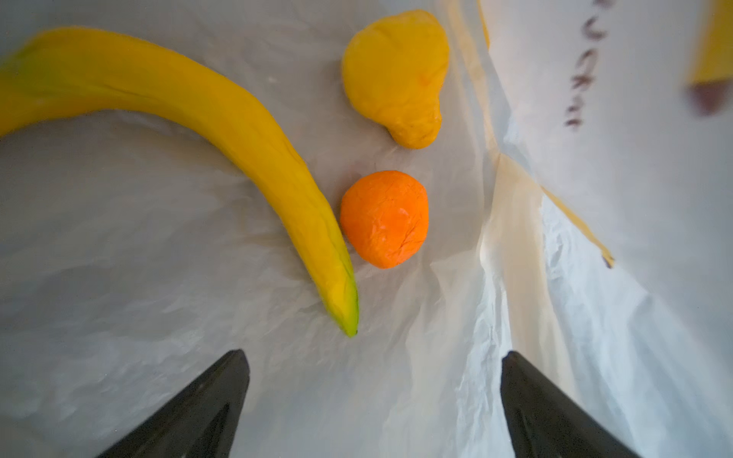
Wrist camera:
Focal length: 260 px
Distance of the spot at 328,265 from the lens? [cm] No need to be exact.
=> 14 cm
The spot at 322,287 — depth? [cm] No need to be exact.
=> 14 cm
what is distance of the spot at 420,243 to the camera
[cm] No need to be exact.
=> 17 cm
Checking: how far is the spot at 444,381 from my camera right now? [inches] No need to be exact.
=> 9 in
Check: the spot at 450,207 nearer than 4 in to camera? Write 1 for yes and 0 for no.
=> 0
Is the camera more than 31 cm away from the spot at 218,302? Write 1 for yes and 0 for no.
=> 0
